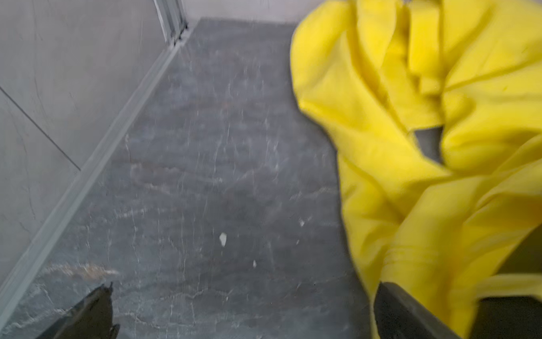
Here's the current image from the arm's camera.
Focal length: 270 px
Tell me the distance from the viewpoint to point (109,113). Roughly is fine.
0.36 m
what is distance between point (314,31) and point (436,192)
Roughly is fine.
0.22 m
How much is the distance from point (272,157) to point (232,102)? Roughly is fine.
0.09 m
